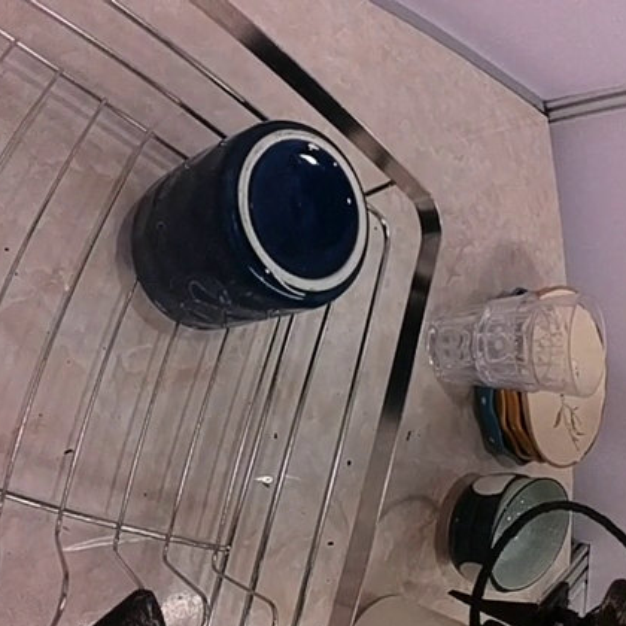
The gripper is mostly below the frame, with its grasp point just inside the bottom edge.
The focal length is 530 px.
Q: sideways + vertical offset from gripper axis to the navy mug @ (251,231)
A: 47 mm left, then 46 mm up
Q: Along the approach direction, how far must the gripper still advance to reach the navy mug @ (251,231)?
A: 129 mm
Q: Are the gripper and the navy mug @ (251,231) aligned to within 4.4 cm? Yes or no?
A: no
